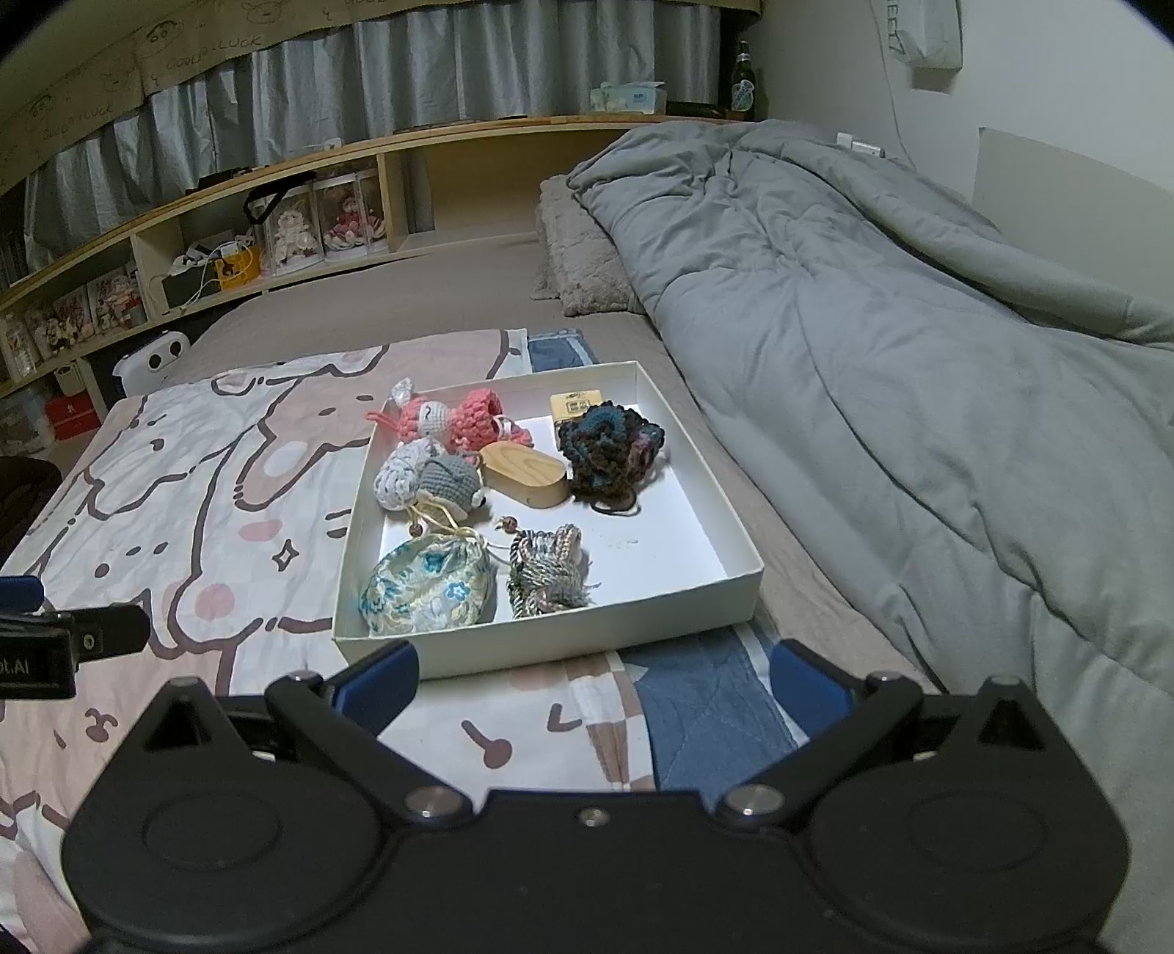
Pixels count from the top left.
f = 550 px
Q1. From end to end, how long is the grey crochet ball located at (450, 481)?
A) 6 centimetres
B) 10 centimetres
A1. A

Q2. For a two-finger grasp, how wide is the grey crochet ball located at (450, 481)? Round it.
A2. 4 centimetres.

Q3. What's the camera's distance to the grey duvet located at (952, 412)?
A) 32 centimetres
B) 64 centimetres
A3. A

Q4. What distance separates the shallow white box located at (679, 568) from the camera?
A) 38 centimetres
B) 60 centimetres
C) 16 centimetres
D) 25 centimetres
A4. A

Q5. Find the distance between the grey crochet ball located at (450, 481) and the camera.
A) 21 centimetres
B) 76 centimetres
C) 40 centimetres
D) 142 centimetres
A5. C

